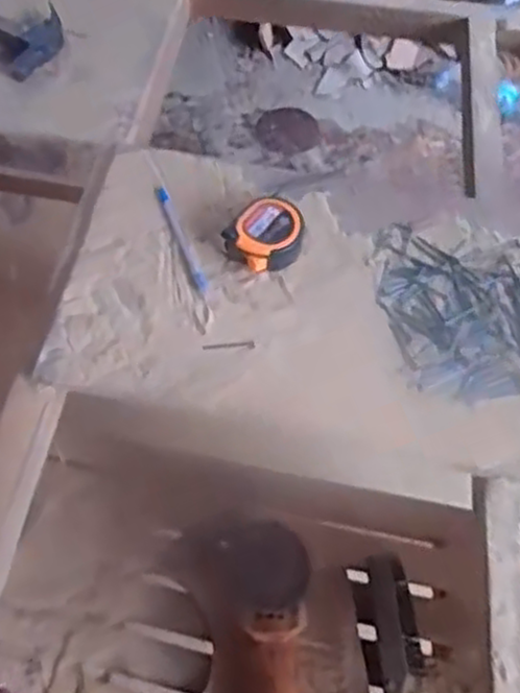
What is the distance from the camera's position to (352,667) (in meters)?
0.94

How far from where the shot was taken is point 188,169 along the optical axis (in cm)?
82.7

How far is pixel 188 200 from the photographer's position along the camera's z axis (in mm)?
814

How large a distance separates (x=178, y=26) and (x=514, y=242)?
1.656ft

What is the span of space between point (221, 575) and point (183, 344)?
0.39 meters

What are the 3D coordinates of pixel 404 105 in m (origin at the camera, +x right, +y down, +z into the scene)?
(0.388, -0.653, 1.993)

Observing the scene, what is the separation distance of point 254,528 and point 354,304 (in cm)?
38.8

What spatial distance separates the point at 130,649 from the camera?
955mm

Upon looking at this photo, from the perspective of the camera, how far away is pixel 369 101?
199.5cm

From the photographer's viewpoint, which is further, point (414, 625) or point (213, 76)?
point (213, 76)

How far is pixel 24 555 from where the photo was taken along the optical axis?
100.4 centimetres

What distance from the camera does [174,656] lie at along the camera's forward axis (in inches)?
37.32

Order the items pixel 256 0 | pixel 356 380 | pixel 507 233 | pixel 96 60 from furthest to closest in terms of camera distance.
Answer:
pixel 256 0 > pixel 96 60 > pixel 507 233 > pixel 356 380

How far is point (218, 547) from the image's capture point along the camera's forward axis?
1.00 m

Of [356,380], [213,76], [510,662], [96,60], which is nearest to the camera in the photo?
[510,662]

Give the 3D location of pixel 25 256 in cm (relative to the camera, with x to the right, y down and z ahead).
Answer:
(-58.0, -22.4, 178.5)

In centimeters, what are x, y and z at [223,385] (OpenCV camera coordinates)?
(-3.5, 3.4, 71.2)

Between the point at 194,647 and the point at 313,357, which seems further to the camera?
the point at 194,647

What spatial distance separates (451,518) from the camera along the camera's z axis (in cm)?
99.2

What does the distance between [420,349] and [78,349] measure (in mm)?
326

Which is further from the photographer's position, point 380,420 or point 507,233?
point 507,233

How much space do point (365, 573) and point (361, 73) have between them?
57.62 inches

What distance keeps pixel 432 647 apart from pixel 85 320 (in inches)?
22.42
